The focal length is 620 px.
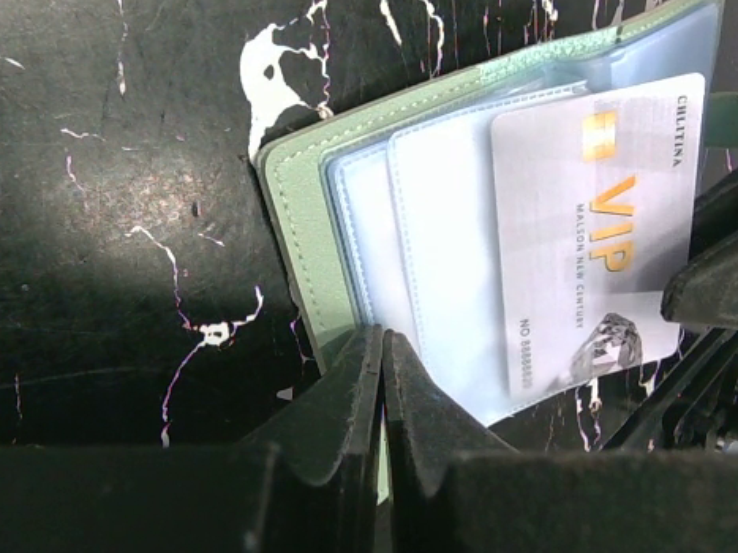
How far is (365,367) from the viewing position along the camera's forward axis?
114 mm

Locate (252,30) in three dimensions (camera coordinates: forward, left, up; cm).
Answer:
(11.5, 2.2, 4.6)

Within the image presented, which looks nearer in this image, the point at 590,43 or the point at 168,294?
the point at 168,294

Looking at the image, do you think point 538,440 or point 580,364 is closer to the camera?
point 580,364

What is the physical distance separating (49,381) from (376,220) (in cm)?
7.1

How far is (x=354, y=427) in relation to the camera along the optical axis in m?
0.087

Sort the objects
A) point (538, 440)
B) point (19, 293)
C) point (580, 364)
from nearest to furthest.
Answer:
point (19, 293) → point (580, 364) → point (538, 440)

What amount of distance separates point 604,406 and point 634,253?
0.137 m

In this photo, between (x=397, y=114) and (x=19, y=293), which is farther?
(x=397, y=114)

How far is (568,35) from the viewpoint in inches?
7.30

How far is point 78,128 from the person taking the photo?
98 mm

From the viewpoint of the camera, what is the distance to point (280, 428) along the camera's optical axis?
0.086 meters

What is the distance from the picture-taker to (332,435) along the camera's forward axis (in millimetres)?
83

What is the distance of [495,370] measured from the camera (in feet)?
0.559

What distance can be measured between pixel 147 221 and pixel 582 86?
0.105m

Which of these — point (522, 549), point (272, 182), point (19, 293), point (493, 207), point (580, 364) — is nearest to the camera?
point (522, 549)

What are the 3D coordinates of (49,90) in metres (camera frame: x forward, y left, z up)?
(0.094, 0.048, 0.028)

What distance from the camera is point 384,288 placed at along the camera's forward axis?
0.146 meters

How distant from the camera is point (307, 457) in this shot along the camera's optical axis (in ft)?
0.241

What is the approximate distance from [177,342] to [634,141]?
112mm

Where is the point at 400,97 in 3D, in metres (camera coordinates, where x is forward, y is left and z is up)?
(0.137, -0.007, 0.040)

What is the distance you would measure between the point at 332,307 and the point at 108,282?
5.0 centimetres

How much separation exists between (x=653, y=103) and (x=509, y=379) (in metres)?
0.081
